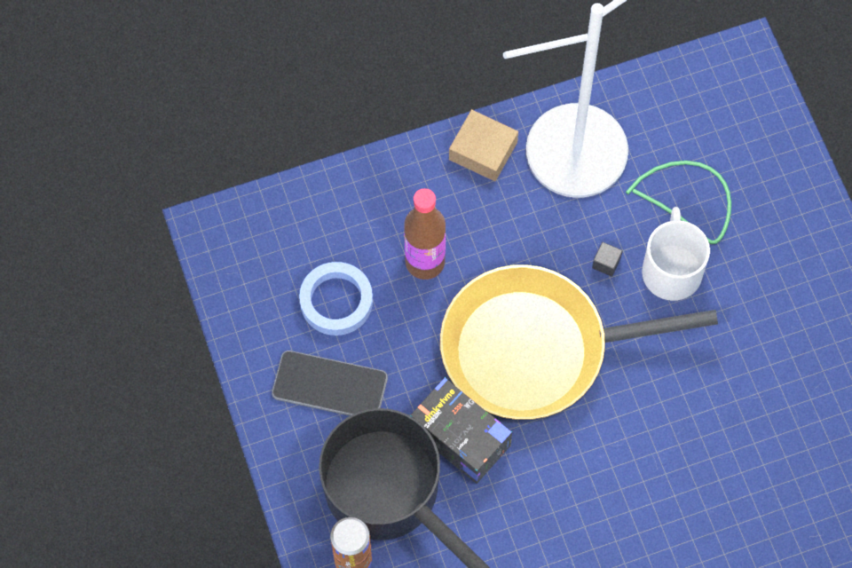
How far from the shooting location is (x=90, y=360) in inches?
163.87

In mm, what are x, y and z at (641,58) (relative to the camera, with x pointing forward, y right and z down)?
(3358, 337, -354)

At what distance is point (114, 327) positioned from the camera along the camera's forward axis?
4188 mm

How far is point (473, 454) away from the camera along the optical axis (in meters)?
3.049

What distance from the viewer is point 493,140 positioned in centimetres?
326.2

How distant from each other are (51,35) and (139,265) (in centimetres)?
55.4

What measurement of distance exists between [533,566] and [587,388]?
0.269 metres

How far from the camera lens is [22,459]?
408.9 cm

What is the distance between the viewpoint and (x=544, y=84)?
438.1cm

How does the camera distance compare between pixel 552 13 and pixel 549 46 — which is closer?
pixel 549 46

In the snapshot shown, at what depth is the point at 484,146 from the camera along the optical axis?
3258mm

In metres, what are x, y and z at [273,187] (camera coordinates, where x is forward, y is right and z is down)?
(3.278, -0.233, -0.147)

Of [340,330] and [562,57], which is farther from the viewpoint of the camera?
[562,57]

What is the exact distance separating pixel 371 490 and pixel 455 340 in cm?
25.8

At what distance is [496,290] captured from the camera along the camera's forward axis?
3199mm

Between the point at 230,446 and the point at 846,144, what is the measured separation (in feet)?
4.520

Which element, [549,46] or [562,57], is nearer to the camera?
[549,46]
